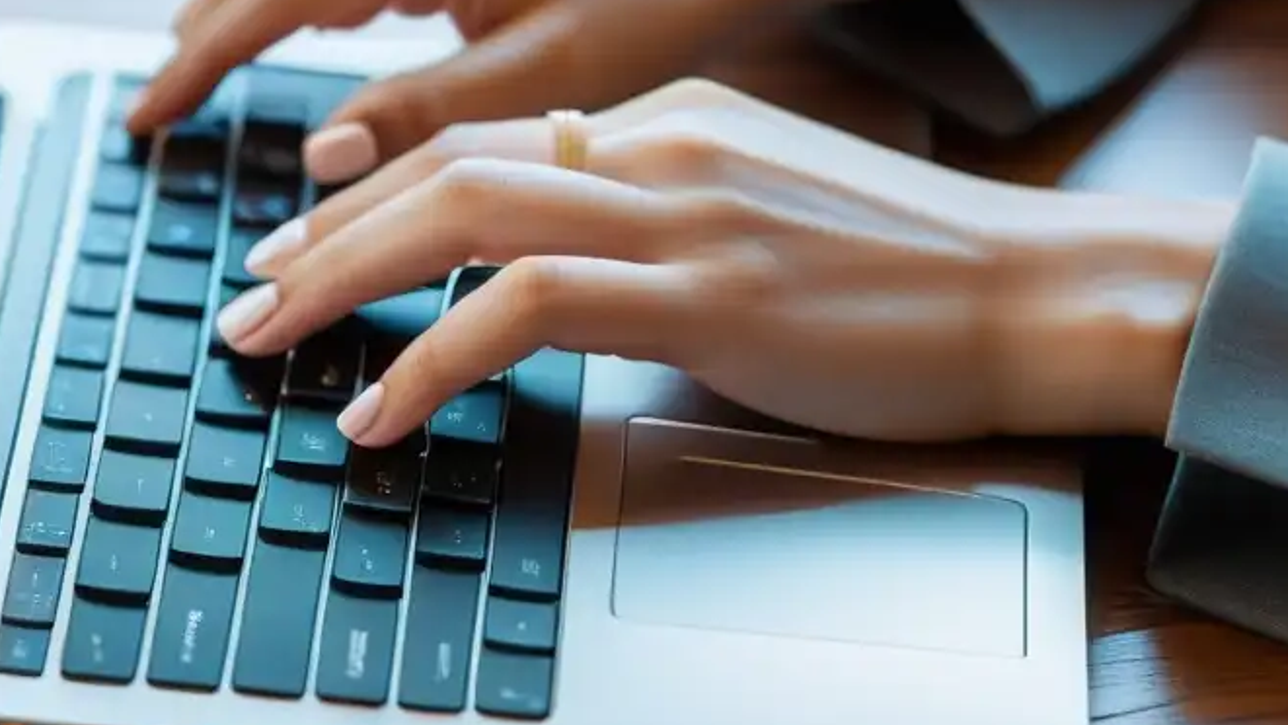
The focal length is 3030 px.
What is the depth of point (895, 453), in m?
0.897
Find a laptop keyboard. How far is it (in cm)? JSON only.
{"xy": [262, 462], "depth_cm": 86.8}
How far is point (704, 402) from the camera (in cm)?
91.0
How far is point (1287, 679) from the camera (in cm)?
85.8
